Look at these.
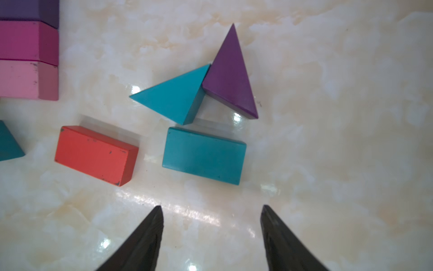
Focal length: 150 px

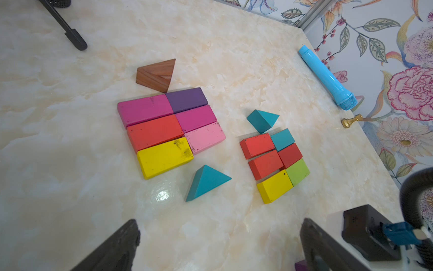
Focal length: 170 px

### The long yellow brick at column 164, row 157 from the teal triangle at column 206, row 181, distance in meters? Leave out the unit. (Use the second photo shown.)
0.056

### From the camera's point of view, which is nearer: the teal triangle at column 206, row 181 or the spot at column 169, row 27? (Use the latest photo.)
teal triangle at column 206, row 181

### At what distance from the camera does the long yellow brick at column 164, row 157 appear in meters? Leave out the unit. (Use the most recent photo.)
0.198

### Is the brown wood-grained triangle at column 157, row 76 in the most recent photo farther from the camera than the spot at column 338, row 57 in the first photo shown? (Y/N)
Y

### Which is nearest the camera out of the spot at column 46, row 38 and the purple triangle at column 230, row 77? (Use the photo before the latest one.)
purple triangle at column 230, row 77

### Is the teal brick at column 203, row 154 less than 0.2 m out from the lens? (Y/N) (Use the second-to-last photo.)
Y

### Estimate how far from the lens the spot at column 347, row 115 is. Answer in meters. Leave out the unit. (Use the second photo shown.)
0.531

